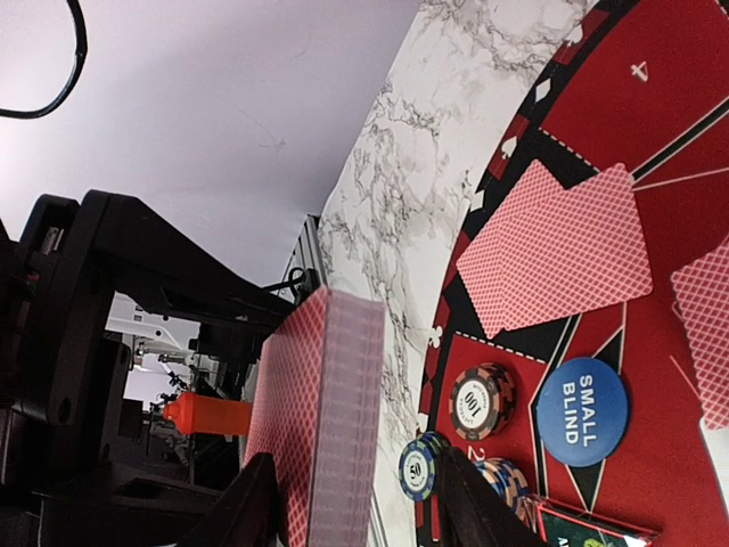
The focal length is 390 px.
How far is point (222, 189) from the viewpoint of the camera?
1.912 ft

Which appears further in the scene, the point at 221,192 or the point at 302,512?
the point at 221,192

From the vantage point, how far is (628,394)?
0.420 feet

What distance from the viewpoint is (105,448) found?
0.120 m

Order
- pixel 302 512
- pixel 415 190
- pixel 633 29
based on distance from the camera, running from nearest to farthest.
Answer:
pixel 302 512 → pixel 633 29 → pixel 415 190

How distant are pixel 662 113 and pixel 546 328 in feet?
0.388

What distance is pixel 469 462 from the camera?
0.268 ft

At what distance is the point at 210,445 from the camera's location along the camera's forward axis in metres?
2.661

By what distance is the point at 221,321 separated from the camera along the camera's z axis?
0.454ft

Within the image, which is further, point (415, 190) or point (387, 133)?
point (387, 133)

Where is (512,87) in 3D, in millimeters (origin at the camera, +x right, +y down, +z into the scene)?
(107, -124, 233)

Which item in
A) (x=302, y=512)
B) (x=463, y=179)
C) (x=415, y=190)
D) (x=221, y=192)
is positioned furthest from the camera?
(x=221, y=192)

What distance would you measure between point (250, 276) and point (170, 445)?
3.115 metres

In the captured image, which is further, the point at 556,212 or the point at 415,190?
the point at 415,190

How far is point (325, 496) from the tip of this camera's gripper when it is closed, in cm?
2.3

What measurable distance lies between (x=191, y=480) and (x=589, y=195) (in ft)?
10.457

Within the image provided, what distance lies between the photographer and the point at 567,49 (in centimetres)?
18.5

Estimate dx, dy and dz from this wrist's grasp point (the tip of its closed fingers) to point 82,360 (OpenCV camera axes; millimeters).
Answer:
(-84, -25, 4)

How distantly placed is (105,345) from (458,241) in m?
0.216

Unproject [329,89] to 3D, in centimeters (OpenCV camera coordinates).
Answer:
(-3.5, -24.8, 50.0)

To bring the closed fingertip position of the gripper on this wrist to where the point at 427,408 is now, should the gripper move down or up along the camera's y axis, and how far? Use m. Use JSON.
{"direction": "down", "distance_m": 0.041}

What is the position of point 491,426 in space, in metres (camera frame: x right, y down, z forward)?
(0.068, 0.078, 0.179)

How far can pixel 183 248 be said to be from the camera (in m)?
0.111

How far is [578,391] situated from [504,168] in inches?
5.57

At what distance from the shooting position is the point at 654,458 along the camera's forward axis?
0.108m

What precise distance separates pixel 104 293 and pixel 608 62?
0.250 m

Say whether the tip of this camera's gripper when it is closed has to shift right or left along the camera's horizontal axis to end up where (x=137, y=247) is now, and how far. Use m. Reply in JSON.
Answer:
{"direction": "left", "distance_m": 0.064}
